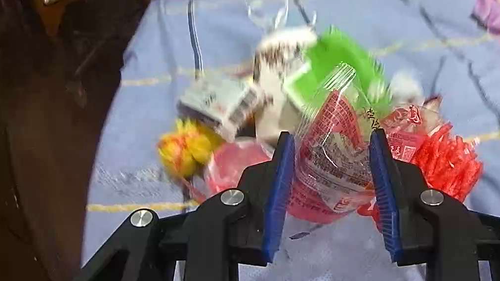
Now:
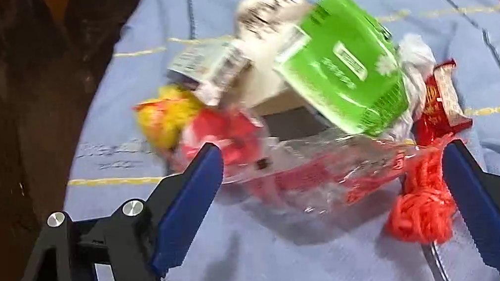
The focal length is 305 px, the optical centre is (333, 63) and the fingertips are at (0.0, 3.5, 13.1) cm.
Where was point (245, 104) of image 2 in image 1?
[259, 139]
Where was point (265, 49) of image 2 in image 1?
[276, 90]
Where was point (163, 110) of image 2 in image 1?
[184, 145]
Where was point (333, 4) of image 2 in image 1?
[334, 42]
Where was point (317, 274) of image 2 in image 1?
out of view
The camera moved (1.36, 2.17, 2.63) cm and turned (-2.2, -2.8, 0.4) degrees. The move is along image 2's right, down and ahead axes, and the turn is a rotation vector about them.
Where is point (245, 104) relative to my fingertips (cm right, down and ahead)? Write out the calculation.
Same point in image 1: (259, 139)
Lens distortion: small
Corrected for the turn = (259, 139) rotated by (2.2, 2.8, -0.4) degrees = (276, 126)
Parallax in x = 276 − 245 = 31 px
Pixels from centre = 276 − 333 = -57 px
Depth = (focal length × move right − pixels from centre × move ahead) / parallax = (305 × 1.36 − (-57) × 2.63) / 31 = (414.8 − (-149.91)) / 31 = 564.71 / 31 = 18.2 cm
Right of the camera ≈ -5.5 cm
Down from the camera ≈ 2.6 cm
Offset = (right, down, depth) − fingertips = (-5.5, 2.6, 18.2) − (0.0, 3.5, 13.1) = (-5.5, -0.9, 5.1) cm
Is that point where the fingertips would close? no
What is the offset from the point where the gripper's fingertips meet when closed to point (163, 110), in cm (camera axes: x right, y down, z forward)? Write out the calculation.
Same point in image 1: (184, 145)
Lens distortion: noticeable, but triangulation still works here
Corrected for the turn = (184, 145) rotated by (2.2, 2.8, -0.4) degrees = (204, 132)
Parallax in x = 204 − 163 = 41 px
Pixels from centre = 204 − 333 = -129 px
Depth = (focal length × move right − pixels from centre × move ahead) / parallax = (305 × 1.36 − (-129) × 2.63) / 41 = (414.8 − (-339.27)) / 41 = 754.07 / 41 = 18.4 cm
Right of the camera ≈ -11.6 cm
Down from the camera ≈ 3.2 cm
Offset = (right, down, depth) − fingertips = (-11.6, 3.2, 18.4) − (0.0, 3.5, 13.1) = (-11.6, -0.3, 5.3) cm
Is that point where the fingertips would close? no
